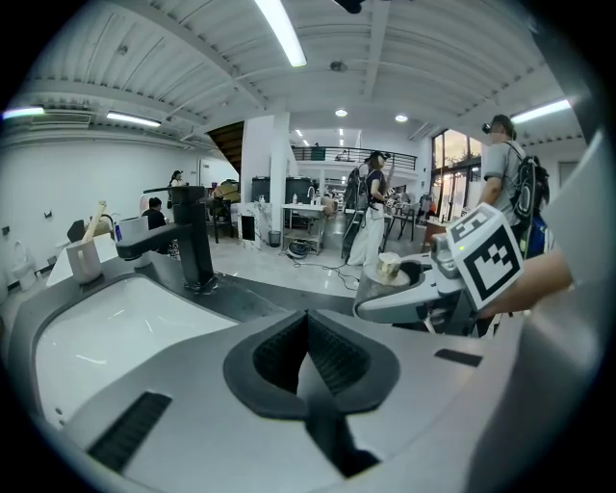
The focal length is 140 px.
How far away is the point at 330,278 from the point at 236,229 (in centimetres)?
240.2

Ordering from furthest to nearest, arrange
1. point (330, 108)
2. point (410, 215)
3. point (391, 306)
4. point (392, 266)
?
1. point (410, 215)
2. point (330, 108)
3. point (392, 266)
4. point (391, 306)

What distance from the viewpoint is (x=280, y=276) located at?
172.1 centimetres

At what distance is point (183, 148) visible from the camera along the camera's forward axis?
2.882m

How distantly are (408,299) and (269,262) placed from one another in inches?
80.46

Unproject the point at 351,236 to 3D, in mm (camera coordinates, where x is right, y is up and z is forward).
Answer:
(677, 97, 2081)

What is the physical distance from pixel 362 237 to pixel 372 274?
1.815 meters

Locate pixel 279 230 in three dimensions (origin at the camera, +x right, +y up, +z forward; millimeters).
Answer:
(-494, 233, 2702)

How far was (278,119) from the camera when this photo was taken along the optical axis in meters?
2.169

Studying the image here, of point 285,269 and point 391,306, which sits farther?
point 285,269

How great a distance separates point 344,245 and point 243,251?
1.647 metres

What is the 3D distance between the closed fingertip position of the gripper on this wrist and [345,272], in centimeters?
184.4

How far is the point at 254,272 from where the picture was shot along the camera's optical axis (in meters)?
1.776

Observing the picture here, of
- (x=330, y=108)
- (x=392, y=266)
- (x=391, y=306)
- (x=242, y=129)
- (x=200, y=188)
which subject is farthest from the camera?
(x=242, y=129)

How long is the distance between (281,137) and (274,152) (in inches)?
12.21

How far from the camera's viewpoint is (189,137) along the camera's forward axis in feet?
8.513

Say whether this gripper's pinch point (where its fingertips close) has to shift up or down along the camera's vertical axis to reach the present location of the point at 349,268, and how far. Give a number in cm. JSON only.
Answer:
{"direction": "down", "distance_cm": 30.1}

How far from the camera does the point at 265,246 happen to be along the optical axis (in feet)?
8.393

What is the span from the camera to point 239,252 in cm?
229.3

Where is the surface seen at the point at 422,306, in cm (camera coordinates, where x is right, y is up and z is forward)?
(11.0, -6.0, 10.9)

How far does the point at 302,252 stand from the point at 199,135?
412.7cm

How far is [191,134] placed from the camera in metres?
2.515

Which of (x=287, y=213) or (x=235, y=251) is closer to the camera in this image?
(x=235, y=251)

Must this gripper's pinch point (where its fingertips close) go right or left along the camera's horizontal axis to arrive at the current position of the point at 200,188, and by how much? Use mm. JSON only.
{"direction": "left", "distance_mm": 184}

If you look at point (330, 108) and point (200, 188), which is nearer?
point (200, 188)

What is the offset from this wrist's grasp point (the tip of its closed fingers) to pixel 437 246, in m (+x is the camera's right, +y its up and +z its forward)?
(0.142, 0.049, 0.023)

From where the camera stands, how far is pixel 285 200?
9.132 feet
